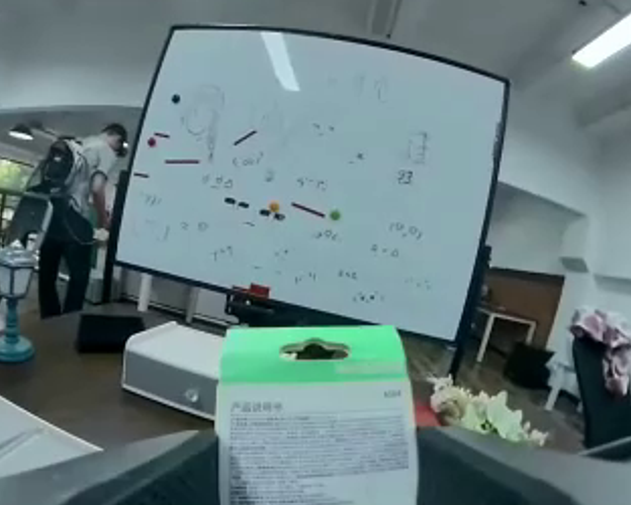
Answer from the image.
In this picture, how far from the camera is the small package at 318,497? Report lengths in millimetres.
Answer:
79 mm
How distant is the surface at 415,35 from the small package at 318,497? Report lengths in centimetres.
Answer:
384.5 cm
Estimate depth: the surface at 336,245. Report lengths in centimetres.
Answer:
90.6 cm
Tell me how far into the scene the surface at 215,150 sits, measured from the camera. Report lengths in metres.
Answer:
0.942 m
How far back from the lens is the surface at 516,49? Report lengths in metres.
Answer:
2.520 m
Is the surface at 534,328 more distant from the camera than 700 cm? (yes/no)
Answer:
no
